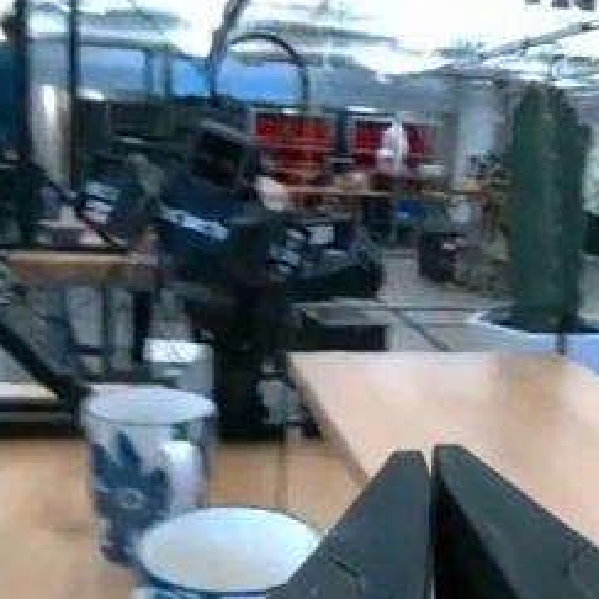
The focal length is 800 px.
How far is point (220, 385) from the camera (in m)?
0.794
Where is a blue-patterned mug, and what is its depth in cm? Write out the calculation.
Pixel: (151, 430)
Opposite edges: (92, 476), (208, 476)
Size in pixels = 208 − 92 = 116 px
Real size ≈ 7.9 cm
Depth = focal length × real size ÷ size in pixels = 800 × 7.9 ÷ 116 = 54.5 cm
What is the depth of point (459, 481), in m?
0.092
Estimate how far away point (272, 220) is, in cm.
64.7
